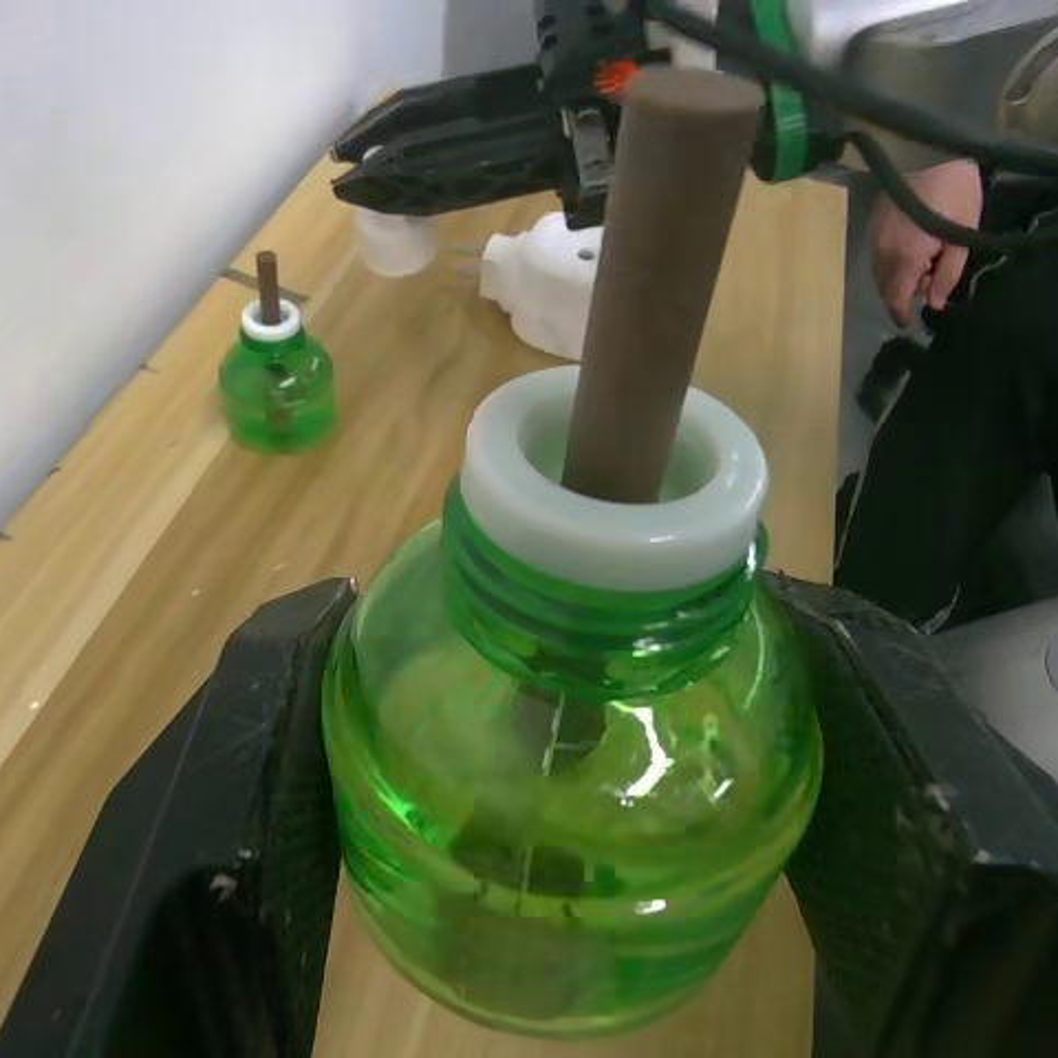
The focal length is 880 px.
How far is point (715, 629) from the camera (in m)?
0.066
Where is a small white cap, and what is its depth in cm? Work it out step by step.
Position in the image: (395, 239)
Edge pixels: (358, 242), (437, 242)
Apparent size = 437 - 358 = 79 px
Real size ~ 2.8 cm
Depth = focal length * real size / apparent size = 880 * 2.8 / 79 = 31.2 cm
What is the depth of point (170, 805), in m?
0.061
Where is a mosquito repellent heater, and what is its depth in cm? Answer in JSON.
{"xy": [538, 276], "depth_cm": 37.7}
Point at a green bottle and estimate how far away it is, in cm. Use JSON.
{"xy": [563, 836], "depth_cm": 6.5}
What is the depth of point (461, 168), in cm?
26.4
